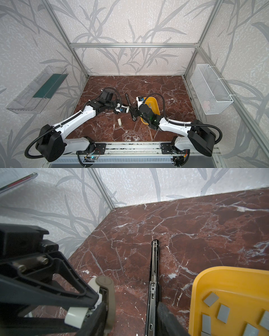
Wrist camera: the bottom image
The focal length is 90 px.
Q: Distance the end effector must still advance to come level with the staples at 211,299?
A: 7 centimeters.
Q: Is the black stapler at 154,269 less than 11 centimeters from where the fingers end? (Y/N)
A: N.
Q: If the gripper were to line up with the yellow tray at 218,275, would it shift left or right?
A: Right.
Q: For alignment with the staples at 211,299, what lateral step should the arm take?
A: Right: 16 centimeters.
